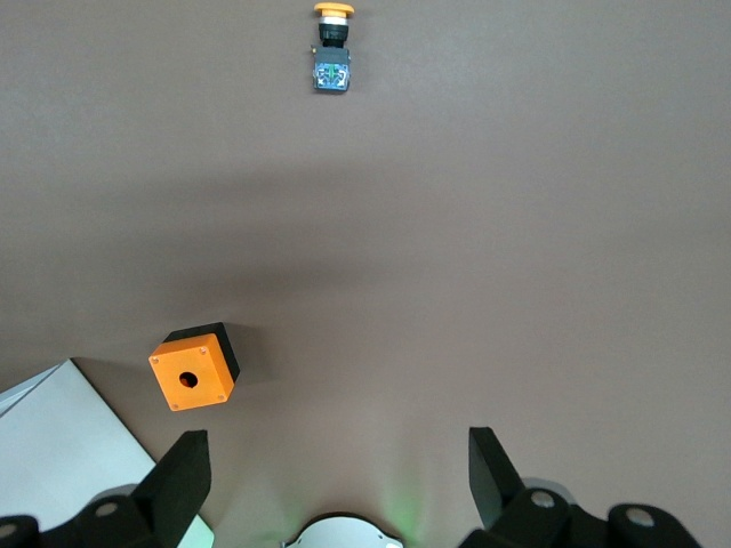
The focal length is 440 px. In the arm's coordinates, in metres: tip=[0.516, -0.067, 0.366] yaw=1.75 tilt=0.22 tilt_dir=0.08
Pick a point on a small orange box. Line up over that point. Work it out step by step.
Small orange box: pixel (194, 365)
Spot straight below the gripper: (361, 221)
Offset right in the image ≈ -0.193 m
Offset up in the image ≈ -0.153 m
Image right, in the arm's axes = (cos(yaw), sin(yaw)) = (cos(1.75), sin(1.75)) = (-0.178, 0.984)
Image up, in the arm's axes = (-sin(yaw), cos(yaw)) = (-0.984, -0.178)
Move = offset right × image right + offset up × image up = -0.193 × (-0.178, 0.984) + (-0.153) × (-0.984, -0.178) = (0.185, -0.163) m
Target = tip + move = (0.516, -0.067) + (0.185, -0.163) = (0.701, -0.230) m
Length of the move = √(0.185² + (-0.163)²) = 0.247 m
Lined up before the move (within 0.02 m)? 0.247 ≥ 0.02, so no
